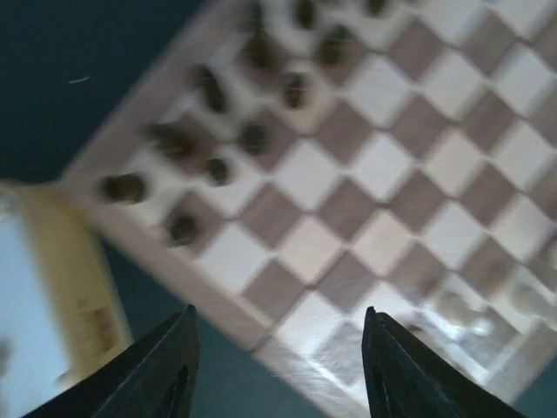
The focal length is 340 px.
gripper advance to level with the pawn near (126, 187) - 7.7 cm
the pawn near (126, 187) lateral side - left
